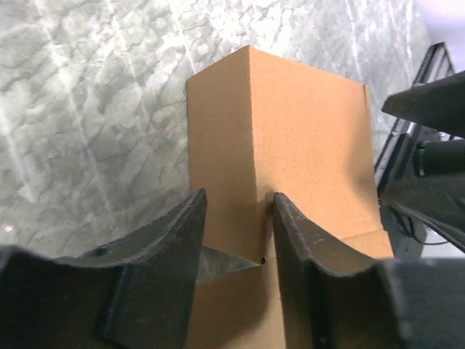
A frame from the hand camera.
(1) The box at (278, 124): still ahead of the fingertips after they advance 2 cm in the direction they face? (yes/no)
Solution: Yes.
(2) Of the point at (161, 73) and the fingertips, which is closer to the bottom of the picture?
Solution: The fingertips.
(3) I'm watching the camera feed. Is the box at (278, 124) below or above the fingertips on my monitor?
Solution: Above.
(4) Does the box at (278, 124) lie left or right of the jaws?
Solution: Right.
